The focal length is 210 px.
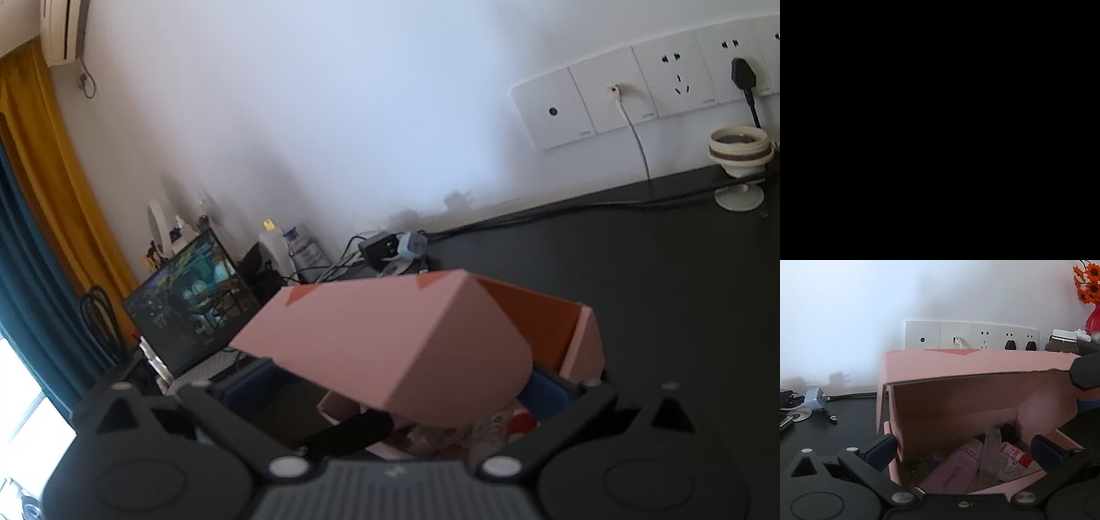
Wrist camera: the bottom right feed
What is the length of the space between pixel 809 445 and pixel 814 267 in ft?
1.212

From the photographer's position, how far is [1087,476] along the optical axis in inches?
2.84

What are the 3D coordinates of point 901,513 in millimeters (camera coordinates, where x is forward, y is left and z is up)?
(54, 12, -36)

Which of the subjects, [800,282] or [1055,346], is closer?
[800,282]

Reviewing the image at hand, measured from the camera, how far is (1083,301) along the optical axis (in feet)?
1.947

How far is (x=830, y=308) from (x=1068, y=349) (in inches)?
22.12

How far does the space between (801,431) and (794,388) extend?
0.602 ft

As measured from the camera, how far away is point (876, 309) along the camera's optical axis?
42.9 cm

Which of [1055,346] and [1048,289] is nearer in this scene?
[1055,346]

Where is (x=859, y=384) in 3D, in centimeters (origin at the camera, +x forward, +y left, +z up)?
(46.7, 18.9, 1.3)

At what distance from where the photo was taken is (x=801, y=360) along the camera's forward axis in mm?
397

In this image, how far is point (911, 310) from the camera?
0.458 m

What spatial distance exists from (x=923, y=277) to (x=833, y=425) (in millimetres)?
370

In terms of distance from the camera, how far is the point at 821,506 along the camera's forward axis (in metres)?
0.051

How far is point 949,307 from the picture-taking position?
0.487 m

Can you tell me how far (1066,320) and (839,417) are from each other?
30.45 inches

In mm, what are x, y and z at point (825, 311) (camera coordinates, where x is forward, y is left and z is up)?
(388, 255, 167)

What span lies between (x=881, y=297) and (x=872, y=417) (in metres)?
0.264

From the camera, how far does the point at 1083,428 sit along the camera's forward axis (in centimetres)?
31.5

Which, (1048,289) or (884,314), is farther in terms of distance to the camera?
(1048,289)

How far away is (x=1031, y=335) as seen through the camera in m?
0.594

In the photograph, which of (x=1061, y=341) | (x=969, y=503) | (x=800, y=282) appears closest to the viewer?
(x=969, y=503)

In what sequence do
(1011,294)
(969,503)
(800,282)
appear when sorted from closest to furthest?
(969,503)
(800,282)
(1011,294)
